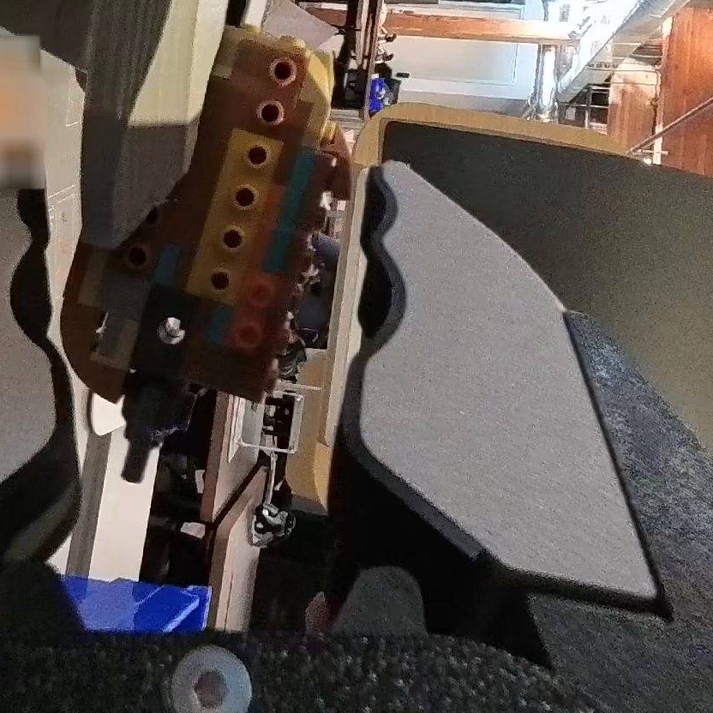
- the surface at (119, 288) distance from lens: 4.9 inches
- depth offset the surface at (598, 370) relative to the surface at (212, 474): -63.7 inches
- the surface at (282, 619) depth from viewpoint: 102.1 inches
